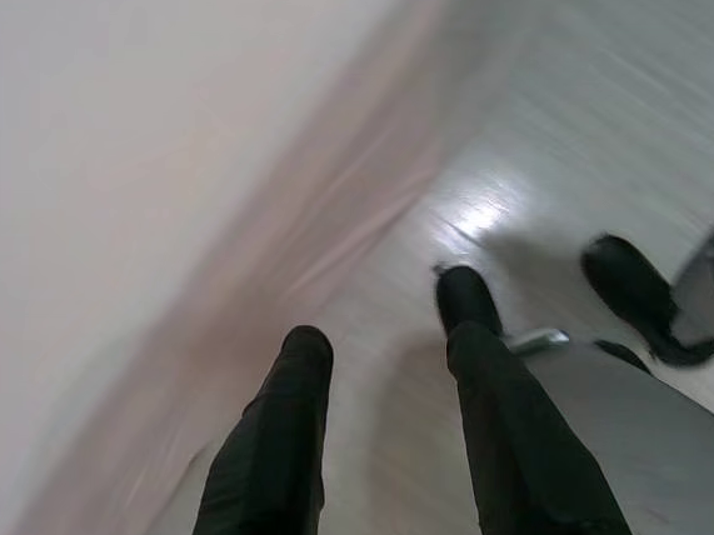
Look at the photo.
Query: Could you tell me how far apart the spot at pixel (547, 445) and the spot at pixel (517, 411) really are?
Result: about 0.007 meters
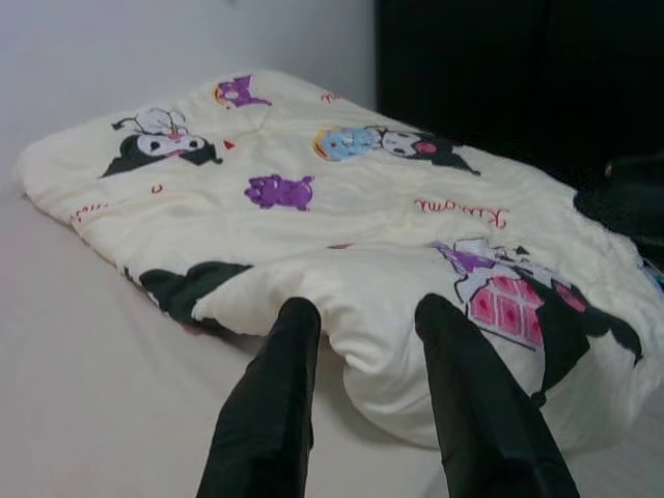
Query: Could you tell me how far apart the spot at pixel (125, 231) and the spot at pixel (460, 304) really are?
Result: about 0.465 meters
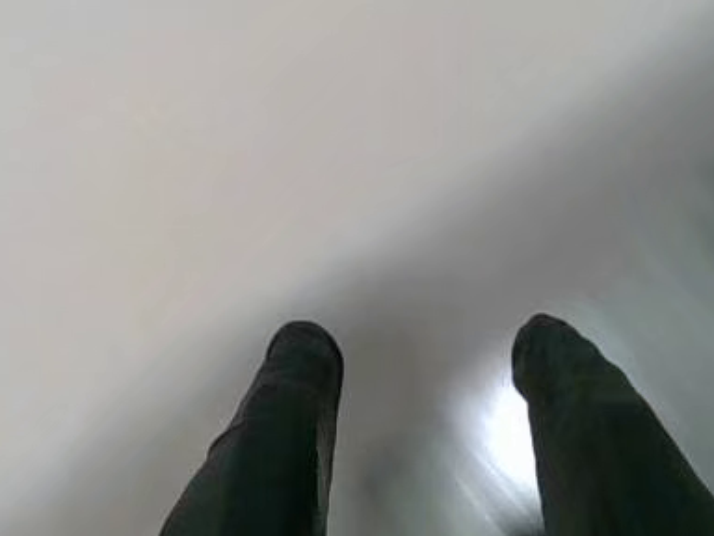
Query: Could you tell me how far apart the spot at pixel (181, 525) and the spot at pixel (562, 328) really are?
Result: about 0.053 meters
